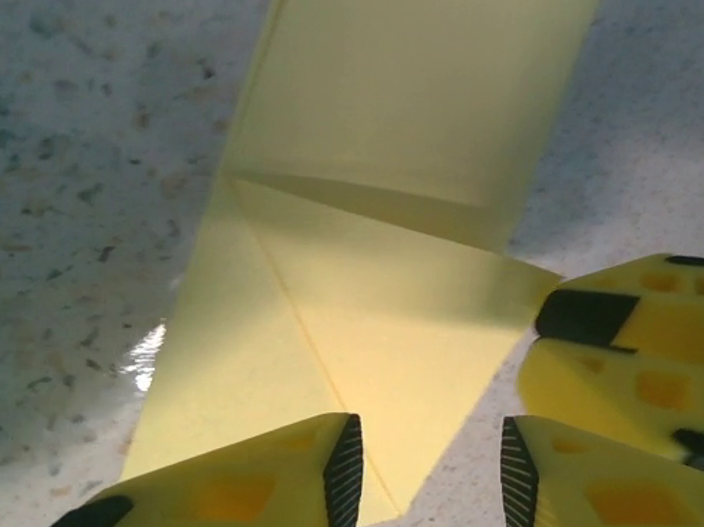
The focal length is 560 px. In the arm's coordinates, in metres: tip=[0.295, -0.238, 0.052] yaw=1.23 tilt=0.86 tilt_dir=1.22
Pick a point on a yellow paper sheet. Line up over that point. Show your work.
Yellow paper sheet: pixel (349, 285)
Going straight down, the gripper lands at: (283, 338)
Offset right in the image ≈ 0.018 m
Offset up in the image ≈ 0.004 m
Image right, in the arm's axes = (cos(yaw), sin(yaw)) = (cos(1.23), sin(1.23)) = (0.334, 0.942)
Image up, in the arm's axes = (-sin(yaw), cos(yaw)) = (-0.942, 0.334)
Move = offset right × image right + offset up × image up = 0.018 × (0.334, 0.942) + 0.004 × (-0.942, 0.334) = (0.002, 0.018) m
Target = tip + move = (0.295, -0.238) + (0.002, 0.018) = (0.297, -0.220) m
Length of the move = √(0.002² + 0.018²) = 0.018 m
Lined up before the move (within 0.02 m)? 0.018 < 0.02, so yes
